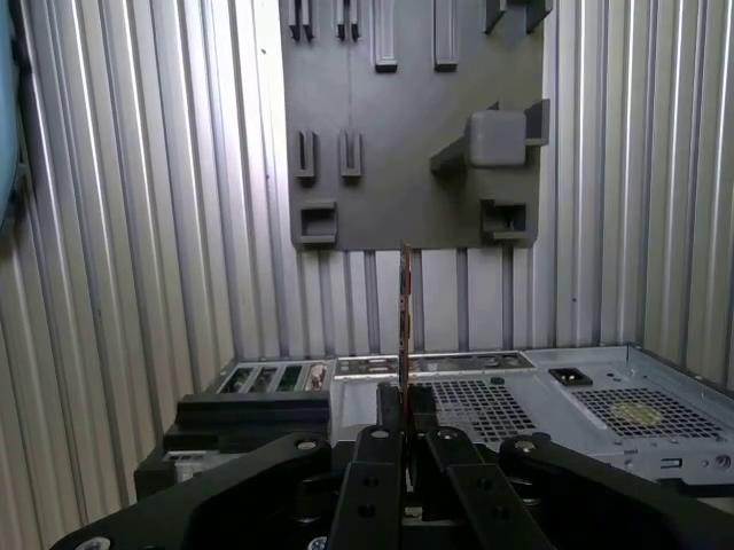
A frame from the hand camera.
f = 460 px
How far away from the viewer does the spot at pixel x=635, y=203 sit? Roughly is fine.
Approximately 383 mm.
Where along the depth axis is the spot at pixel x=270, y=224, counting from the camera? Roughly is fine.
Approximately 380 mm.
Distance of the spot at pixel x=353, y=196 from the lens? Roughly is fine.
Approximately 371 mm.
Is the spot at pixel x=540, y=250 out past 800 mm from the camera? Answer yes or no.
No.
